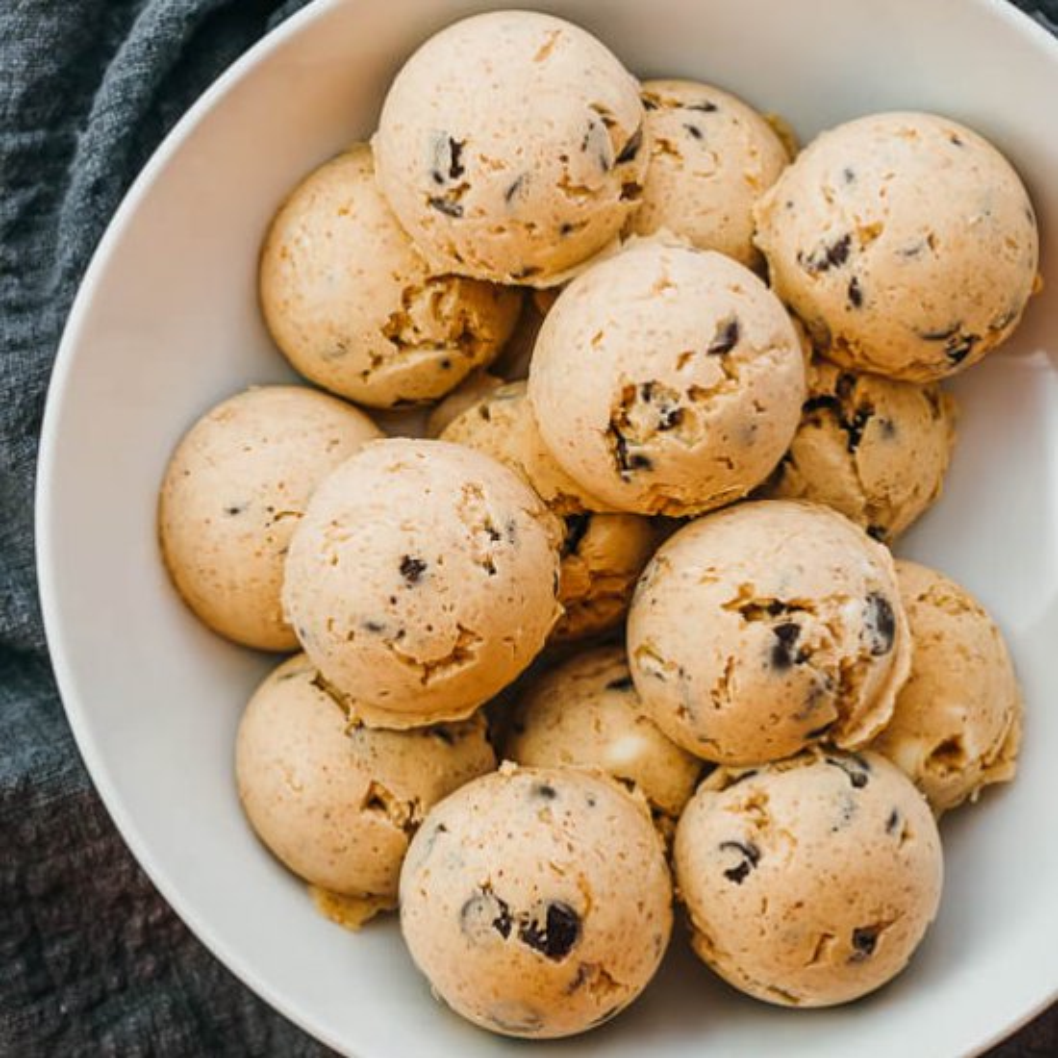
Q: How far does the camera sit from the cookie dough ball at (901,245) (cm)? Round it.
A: around 34 cm
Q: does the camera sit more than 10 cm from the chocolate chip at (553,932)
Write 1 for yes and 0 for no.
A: 1
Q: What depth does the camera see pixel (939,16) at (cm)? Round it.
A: around 35 cm
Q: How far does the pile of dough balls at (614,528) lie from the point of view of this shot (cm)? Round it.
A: around 35 cm
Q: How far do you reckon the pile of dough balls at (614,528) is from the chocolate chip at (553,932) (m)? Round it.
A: around 0.06 m
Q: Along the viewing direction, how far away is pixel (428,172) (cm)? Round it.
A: around 34 cm
